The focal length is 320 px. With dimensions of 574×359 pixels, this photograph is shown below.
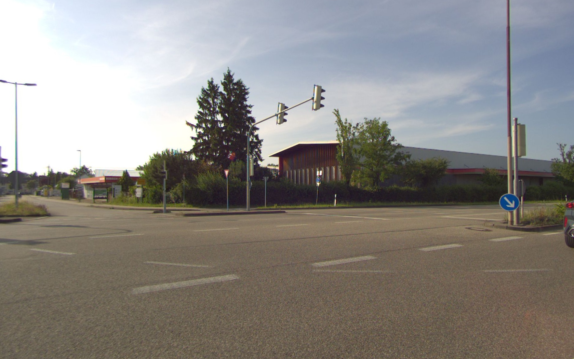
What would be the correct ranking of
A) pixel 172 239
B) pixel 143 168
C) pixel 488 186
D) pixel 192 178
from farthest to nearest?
pixel 488 186 > pixel 143 168 > pixel 192 178 > pixel 172 239

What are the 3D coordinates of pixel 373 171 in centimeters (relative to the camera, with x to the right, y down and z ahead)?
(1151, -101, 4307)

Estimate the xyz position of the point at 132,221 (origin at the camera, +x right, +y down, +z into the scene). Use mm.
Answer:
(-6577, 1699, 13492)

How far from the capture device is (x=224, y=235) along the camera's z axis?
859 cm

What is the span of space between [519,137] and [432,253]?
8.01 metres

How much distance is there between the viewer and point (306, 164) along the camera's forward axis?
6424 cm

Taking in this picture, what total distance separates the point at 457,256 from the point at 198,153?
119 feet

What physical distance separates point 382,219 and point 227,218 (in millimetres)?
6837

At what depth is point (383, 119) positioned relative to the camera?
4237cm

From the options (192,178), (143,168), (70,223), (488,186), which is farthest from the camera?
(488,186)

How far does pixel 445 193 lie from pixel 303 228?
43495 mm

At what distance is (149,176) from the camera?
41.3 metres

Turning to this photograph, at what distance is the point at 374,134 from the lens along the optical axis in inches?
1669

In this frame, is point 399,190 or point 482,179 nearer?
point 399,190

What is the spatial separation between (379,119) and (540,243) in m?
37.1

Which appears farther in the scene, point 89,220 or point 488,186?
point 488,186

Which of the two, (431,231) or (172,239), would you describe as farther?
(431,231)

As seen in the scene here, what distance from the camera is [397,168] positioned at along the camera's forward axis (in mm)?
42621

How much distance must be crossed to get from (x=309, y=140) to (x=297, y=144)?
6386 millimetres

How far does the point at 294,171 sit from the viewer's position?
67951 millimetres

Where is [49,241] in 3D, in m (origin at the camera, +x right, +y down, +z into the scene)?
(-5.61, 1.42, 7.46)

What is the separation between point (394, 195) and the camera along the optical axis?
42.8 meters

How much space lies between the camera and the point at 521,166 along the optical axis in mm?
80480
